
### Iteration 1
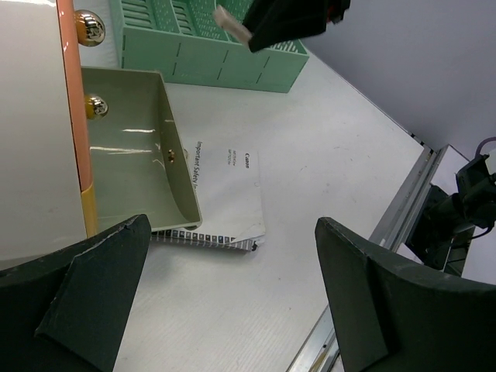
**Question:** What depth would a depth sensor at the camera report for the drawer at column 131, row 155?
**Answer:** 16.2 in

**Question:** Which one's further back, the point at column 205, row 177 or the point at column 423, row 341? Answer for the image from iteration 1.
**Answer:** the point at column 205, row 177


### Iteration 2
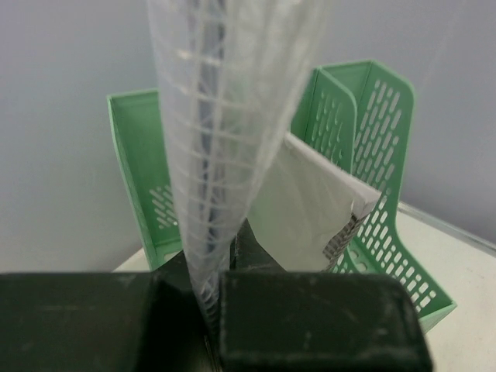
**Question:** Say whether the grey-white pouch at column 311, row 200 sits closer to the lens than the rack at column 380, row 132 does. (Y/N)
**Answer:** Y

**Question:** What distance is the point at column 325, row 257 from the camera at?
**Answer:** 11.3 in

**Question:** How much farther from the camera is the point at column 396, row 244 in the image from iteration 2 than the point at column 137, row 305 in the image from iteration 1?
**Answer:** 3.9 in

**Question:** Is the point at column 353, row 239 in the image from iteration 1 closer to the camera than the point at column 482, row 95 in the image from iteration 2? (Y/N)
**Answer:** Y

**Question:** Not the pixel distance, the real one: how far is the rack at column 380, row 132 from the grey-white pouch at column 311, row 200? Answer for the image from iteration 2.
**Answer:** 7.3 in

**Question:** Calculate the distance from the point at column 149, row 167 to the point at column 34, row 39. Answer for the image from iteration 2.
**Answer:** 6.3 in

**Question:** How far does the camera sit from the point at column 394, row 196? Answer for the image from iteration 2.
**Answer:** 15.8 in

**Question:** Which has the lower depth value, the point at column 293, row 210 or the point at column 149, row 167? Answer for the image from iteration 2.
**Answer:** the point at column 293, row 210

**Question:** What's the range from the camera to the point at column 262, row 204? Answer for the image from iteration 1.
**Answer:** 17.7 in

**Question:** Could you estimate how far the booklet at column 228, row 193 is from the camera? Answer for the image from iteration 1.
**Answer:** 16.8 in

